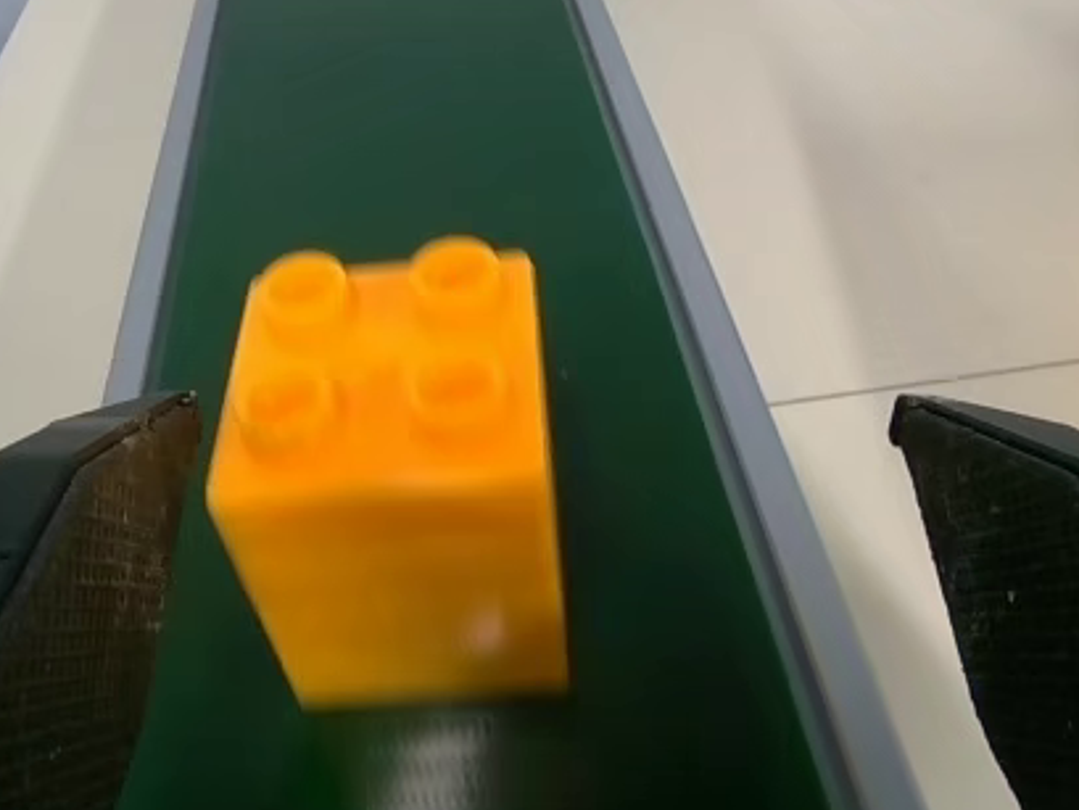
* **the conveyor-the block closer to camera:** the block
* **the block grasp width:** 2.9cm
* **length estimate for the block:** 4.5cm
